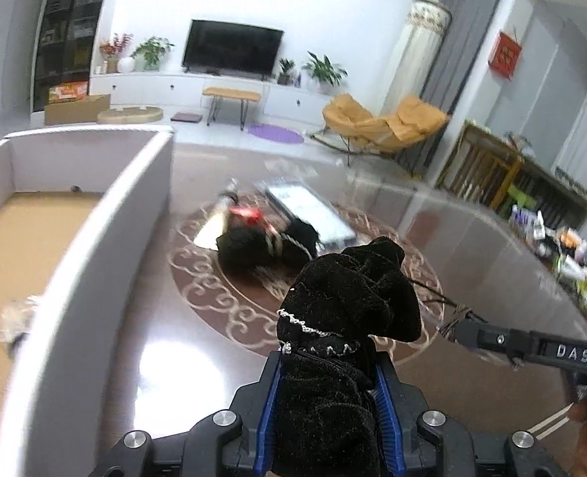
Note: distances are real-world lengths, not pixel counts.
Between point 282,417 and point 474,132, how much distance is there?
2.917 m

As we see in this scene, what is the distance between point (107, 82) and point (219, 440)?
13.500 feet

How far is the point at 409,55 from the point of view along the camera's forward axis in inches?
104.45

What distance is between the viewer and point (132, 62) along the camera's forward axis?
2835 mm

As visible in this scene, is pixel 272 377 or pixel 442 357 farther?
pixel 442 357

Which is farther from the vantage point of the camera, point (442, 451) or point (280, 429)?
point (280, 429)

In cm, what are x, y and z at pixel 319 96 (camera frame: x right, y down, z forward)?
(24.9, -160.1, 313.4)

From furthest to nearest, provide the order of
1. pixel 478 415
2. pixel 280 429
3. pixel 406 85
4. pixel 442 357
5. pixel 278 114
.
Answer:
1. pixel 278 114
2. pixel 406 85
3. pixel 442 357
4. pixel 478 415
5. pixel 280 429

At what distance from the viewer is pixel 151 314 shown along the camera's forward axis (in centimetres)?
28.8

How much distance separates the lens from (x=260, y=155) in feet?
2.344

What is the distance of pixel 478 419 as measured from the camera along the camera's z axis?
0.251 meters

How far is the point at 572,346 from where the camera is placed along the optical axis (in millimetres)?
98

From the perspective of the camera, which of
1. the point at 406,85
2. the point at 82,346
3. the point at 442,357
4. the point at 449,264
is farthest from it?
the point at 406,85

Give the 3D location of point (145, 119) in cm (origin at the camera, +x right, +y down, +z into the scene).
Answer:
(-158.3, -130.6, 280.0)

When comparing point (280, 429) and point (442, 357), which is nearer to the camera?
point (280, 429)

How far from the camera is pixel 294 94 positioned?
3113 mm

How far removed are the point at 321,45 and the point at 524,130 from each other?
2.368 m

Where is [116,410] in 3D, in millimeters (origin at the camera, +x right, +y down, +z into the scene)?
(-156, 136, 196)

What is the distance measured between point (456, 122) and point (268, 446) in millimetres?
3110

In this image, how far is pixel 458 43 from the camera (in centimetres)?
230.1

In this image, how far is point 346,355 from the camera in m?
0.100

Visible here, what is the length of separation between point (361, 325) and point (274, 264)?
29.4 centimetres

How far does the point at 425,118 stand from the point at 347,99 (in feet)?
2.330
